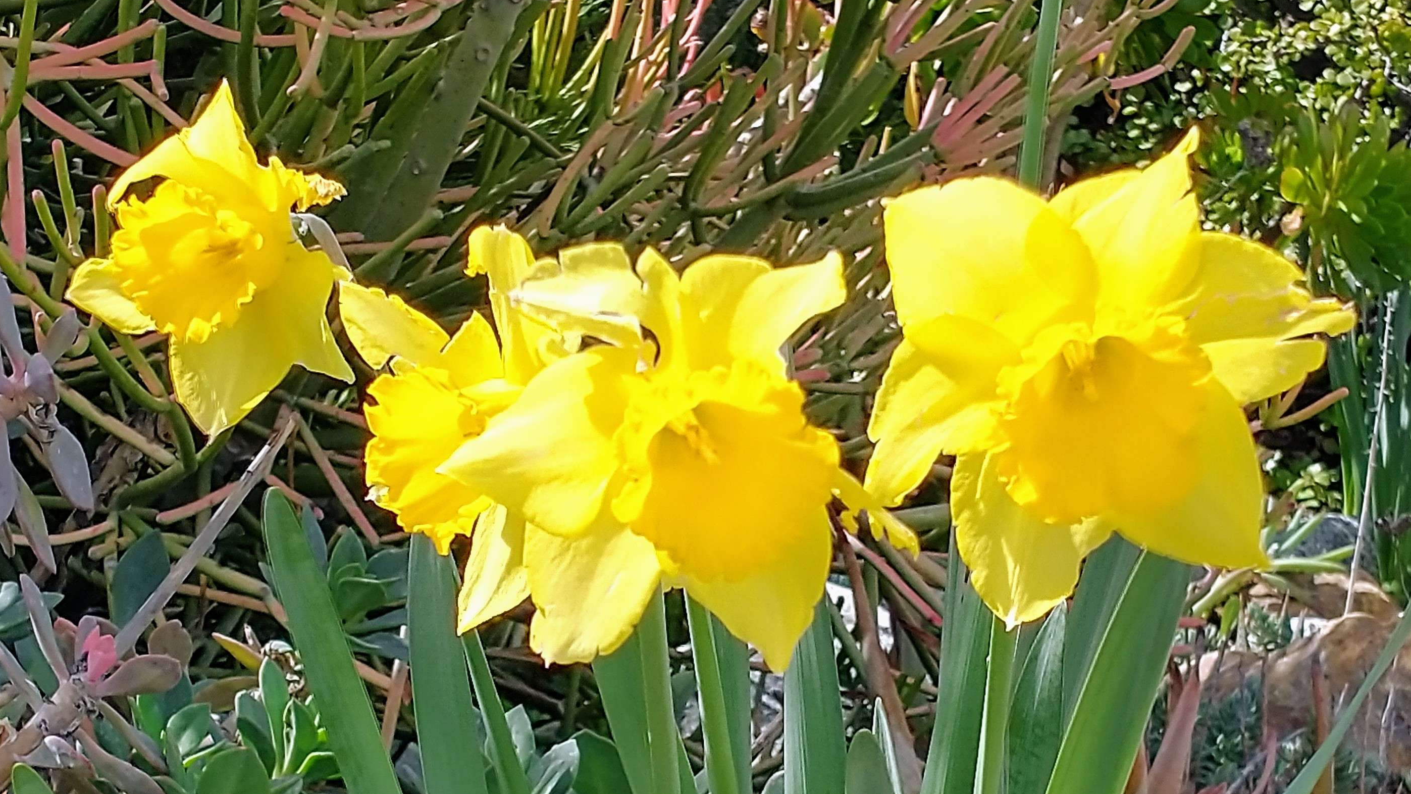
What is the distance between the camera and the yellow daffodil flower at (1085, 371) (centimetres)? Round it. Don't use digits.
forty-eight centimetres
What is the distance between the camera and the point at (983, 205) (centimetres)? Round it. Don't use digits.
fifty centimetres
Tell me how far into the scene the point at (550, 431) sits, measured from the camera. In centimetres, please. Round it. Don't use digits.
forty-nine centimetres
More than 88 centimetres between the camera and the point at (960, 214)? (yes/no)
no
